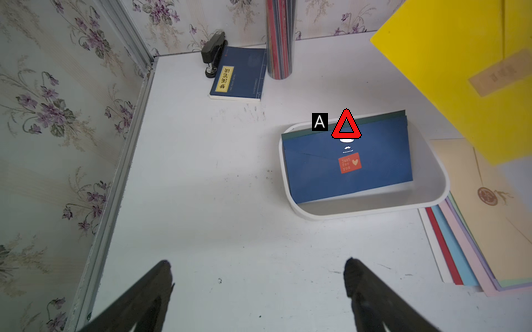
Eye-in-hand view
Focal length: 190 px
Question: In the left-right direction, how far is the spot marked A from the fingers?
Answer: Best guess: 13.5 centimeters right.

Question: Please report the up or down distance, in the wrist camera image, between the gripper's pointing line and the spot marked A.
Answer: Target offset 0.5 centimeters up.

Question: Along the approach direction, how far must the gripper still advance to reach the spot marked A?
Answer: It's 23.6 centimeters.

